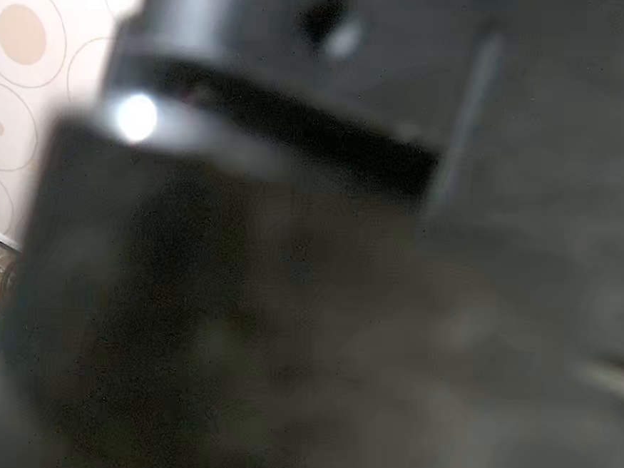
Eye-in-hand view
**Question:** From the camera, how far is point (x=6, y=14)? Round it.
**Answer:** Approximately 47 centimetres.

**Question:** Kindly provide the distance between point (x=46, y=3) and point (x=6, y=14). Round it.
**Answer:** Somewhere around 5 centimetres.

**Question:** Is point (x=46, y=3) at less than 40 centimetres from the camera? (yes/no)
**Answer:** no

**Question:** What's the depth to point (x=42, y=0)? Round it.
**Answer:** 47 centimetres from the camera.

